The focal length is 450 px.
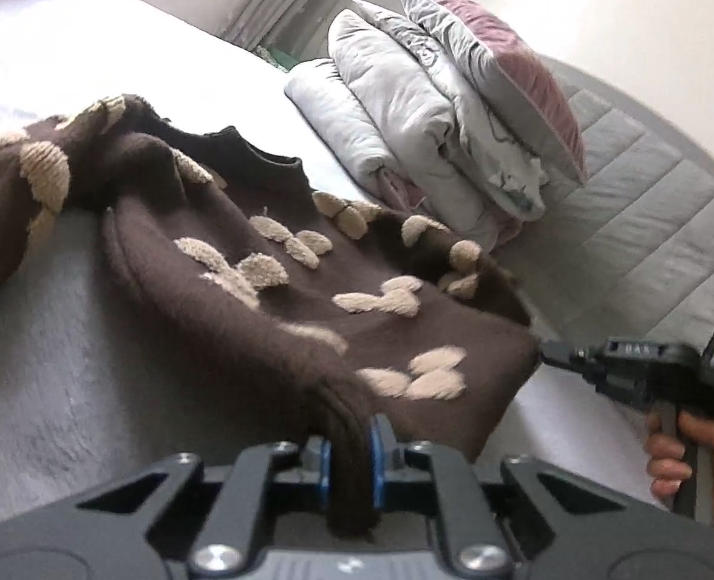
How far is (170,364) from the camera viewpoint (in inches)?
9.63

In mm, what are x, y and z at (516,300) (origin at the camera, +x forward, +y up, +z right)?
(474, -10, 173)

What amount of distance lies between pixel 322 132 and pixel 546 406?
71.2 centimetres

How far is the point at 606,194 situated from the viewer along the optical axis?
103.1cm

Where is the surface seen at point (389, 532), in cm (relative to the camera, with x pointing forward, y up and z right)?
(25.0, -14.8, 2.0)

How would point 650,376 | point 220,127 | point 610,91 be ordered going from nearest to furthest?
point 650,376, point 220,127, point 610,91

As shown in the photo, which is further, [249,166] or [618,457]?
[618,457]

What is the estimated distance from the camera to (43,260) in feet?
0.75

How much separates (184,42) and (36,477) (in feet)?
3.60

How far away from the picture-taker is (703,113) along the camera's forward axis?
0.93 m

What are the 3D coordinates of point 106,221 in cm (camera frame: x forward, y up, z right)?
(27.6, 4.9, -17.1)

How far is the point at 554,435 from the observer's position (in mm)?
545

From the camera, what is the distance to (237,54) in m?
1.24

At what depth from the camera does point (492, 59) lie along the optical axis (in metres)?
0.68

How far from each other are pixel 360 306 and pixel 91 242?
9.17 inches

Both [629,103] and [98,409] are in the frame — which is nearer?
[98,409]

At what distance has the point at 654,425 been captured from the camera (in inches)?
11.92

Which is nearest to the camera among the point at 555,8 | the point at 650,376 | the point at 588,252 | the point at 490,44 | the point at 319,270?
the point at 650,376

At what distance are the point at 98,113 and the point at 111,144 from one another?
35 mm

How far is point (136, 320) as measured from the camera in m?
0.25

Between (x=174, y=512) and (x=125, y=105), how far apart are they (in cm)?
33.9

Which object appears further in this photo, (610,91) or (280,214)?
(610,91)

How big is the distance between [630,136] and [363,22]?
78.4cm
